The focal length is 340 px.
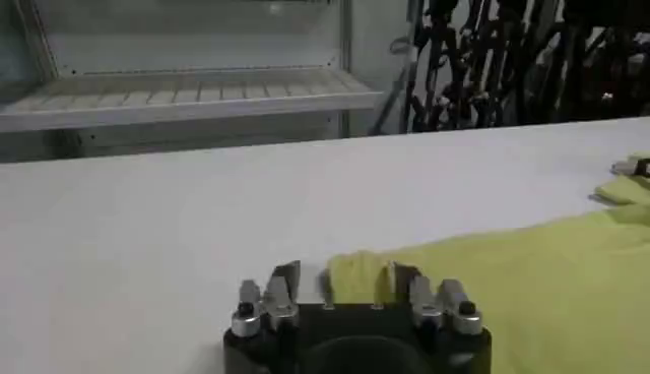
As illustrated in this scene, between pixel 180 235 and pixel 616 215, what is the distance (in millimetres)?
369

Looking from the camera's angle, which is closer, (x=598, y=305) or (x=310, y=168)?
(x=598, y=305)

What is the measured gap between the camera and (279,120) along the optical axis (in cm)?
120.5

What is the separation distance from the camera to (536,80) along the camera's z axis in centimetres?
132.5

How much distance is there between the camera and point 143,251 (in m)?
0.244

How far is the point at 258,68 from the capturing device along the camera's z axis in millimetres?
1130

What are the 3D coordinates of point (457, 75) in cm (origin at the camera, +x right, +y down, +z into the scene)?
(37.6, -33.0, 95.4)

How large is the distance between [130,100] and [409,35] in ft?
2.232

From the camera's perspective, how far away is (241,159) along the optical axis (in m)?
0.385

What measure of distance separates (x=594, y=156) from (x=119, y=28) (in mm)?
1181

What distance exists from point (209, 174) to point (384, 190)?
18.1cm

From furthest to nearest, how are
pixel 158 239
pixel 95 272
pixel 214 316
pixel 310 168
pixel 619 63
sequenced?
pixel 619 63 > pixel 310 168 > pixel 158 239 > pixel 95 272 > pixel 214 316

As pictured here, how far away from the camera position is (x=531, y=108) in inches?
52.38

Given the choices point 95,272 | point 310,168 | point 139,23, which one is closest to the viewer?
point 95,272

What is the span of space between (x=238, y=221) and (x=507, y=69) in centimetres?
134.9

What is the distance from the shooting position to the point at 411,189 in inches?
13.02

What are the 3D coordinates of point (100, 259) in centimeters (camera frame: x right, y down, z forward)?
(-15.9, 4.8, 23.4)

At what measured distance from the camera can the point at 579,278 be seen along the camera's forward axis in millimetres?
226

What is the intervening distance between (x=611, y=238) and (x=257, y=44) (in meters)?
1.083

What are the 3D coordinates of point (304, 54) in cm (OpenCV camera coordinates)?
(-7.5, -47.1, 115.3)

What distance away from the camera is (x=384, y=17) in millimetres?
1110

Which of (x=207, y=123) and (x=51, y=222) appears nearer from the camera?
(x=51, y=222)

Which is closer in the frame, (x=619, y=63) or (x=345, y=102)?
(x=345, y=102)
